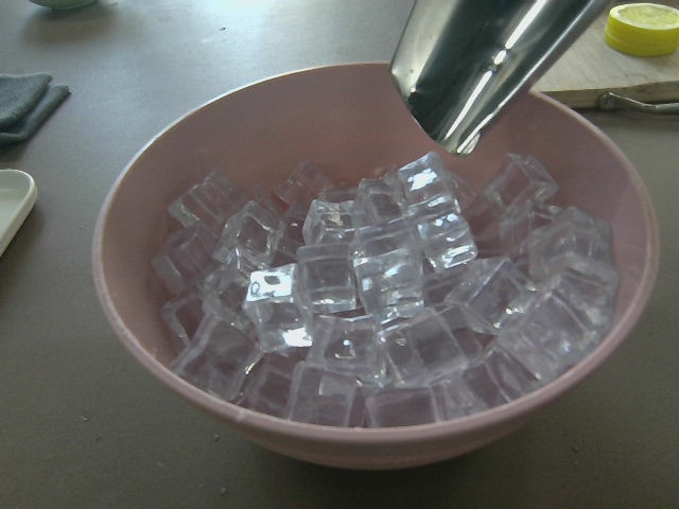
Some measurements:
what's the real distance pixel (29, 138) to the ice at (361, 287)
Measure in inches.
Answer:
14in
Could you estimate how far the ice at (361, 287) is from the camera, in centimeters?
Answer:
20cm
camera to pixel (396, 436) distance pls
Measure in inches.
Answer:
5in
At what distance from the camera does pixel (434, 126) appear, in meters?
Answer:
0.22m
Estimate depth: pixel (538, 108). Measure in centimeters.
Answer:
23cm
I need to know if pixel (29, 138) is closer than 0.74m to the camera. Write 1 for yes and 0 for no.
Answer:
1
